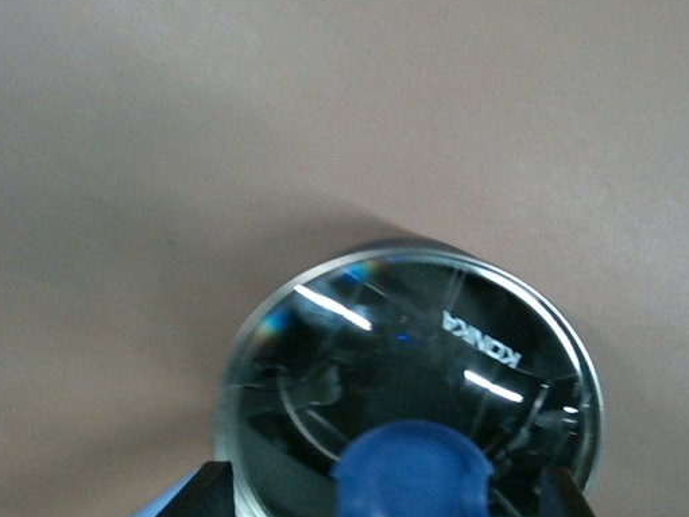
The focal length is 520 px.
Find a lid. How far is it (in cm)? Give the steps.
Location: (391, 334)
Endpoints: (228, 364), (587, 484)
Size in the image = √((587 − 228)² + (484 − 364)²) = 379 px
Actual size ≈ 16.4 cm
Depth = focal length × actual size / size in the image = 520 × 16.4 / 379 = 22.5 cm
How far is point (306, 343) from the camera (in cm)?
22.9
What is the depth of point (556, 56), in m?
0.276
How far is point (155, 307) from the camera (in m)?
0.298
